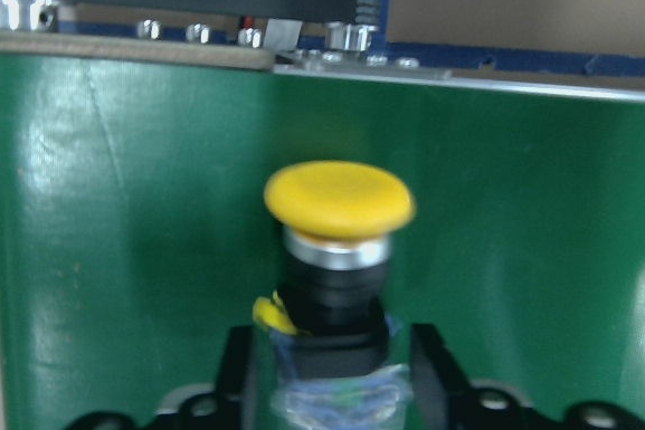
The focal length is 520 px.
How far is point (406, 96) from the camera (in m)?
0.15
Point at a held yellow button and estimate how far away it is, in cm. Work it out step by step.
Position in the image: (339, 201)
Opposite edges: (265, 201), (414, 201)
Size in pixels = 414 - 265 = 149 px
Physical size ≈ 4.0 cm
Distance from the camera = focal length * physical size / size in pixels = 520 * 4.0 / 149 = 14.0 cm
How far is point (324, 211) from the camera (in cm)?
12.8
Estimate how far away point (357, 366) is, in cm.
13.4
